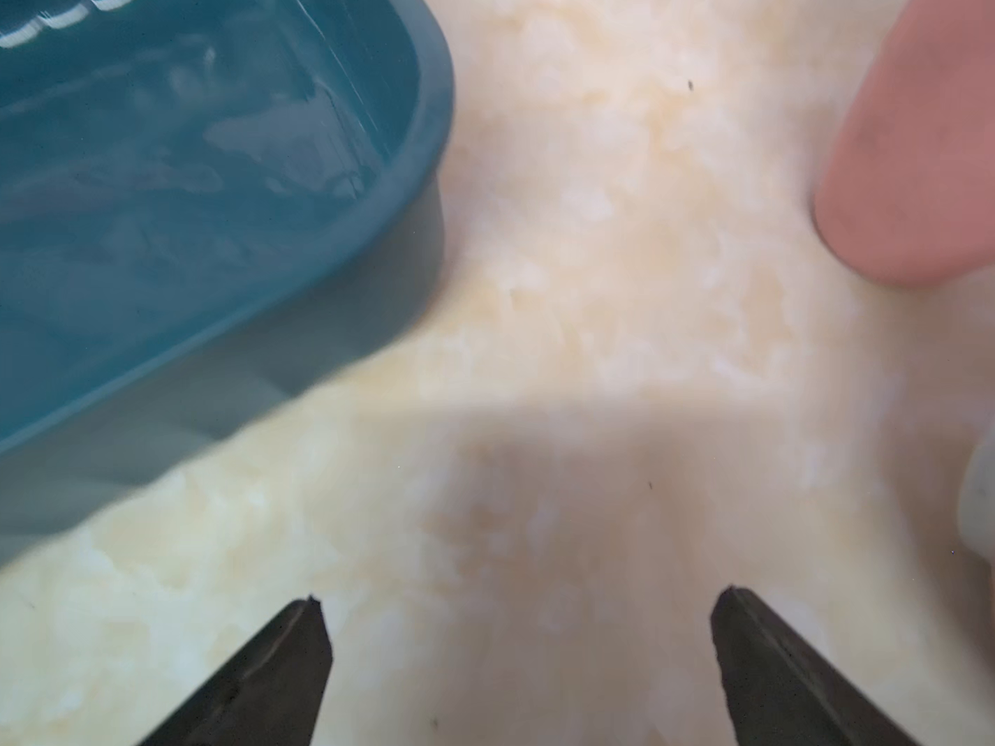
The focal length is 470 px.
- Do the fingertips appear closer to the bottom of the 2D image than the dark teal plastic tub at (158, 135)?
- yes
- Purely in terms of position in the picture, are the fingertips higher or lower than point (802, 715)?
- higher
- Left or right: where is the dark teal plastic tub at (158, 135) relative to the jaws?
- left
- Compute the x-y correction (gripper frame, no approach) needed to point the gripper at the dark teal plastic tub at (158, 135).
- left by 155 mm / up by 77 mm
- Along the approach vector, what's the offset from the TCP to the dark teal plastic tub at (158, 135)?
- 153 mm
